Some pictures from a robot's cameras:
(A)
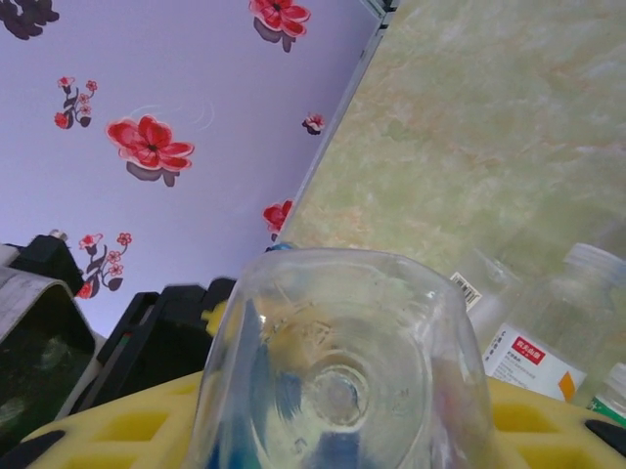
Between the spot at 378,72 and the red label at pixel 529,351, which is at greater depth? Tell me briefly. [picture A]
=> The spot at 378,72 is further.
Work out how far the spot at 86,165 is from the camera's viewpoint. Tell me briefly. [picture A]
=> 49.9cm, roughly.
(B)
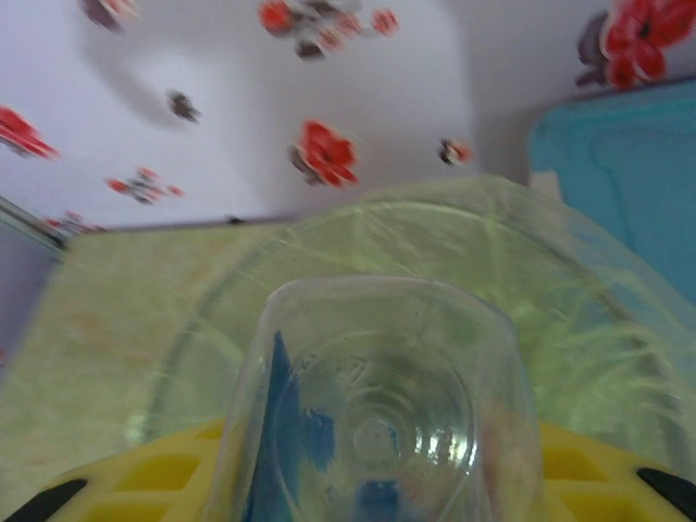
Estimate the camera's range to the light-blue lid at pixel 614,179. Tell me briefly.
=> Estimated at 33.4cm.
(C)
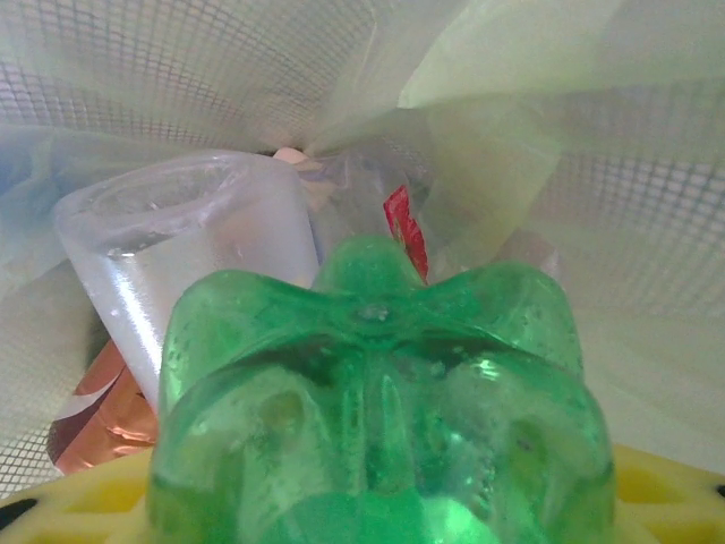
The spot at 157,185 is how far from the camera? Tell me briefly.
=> I'd estimate 13.0cm.
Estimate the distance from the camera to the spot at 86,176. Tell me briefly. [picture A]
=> Depth: 50.3cm.
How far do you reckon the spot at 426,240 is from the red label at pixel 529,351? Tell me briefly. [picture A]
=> My estimate is 18.1cm.
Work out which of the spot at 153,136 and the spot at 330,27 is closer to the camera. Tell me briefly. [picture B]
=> The spot at 330,27, it seems.
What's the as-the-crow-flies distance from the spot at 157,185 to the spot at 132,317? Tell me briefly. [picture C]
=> Close to 3.9cm.
